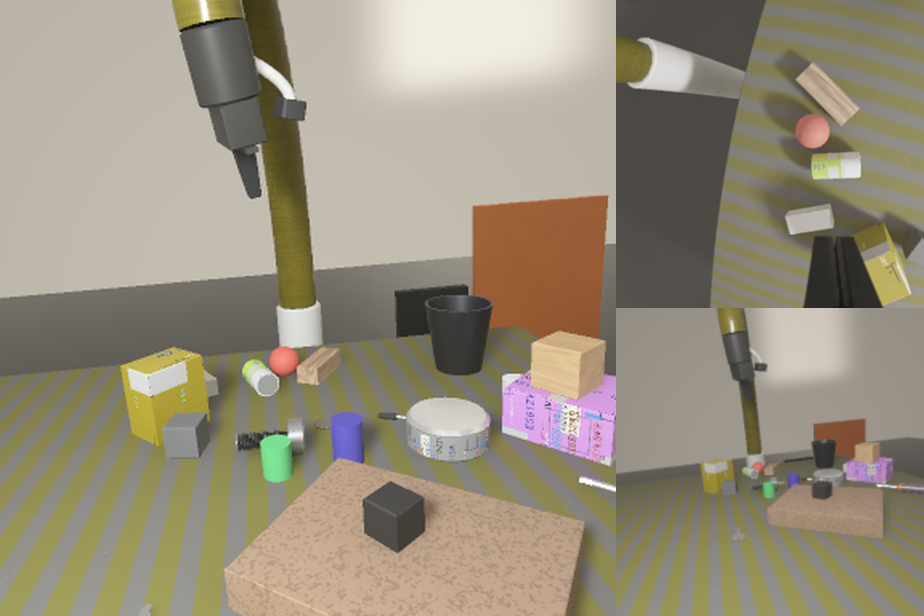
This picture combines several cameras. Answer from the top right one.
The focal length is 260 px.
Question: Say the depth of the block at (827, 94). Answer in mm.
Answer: 309 mm

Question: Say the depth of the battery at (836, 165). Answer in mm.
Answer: 310 mm

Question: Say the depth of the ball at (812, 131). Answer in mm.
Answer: 303 mm

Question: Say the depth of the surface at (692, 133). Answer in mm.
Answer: 1205 mm

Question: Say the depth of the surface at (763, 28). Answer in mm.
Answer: 346 mm

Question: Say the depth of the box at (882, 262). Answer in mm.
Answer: 255 mm

